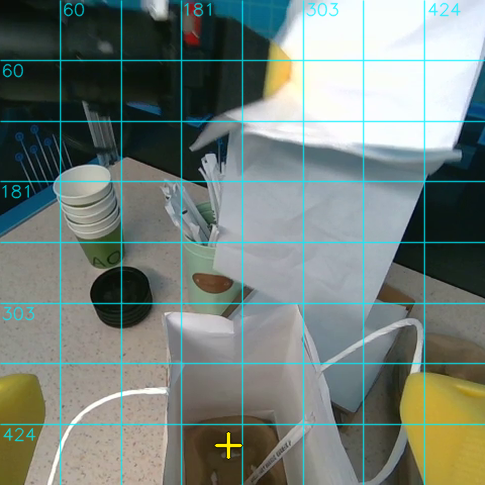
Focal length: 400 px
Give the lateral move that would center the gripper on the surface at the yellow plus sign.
1.3 centimeters right
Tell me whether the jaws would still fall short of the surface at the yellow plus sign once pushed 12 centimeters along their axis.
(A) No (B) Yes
(B)
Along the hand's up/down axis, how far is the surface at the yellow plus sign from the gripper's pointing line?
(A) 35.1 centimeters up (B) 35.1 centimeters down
(B)
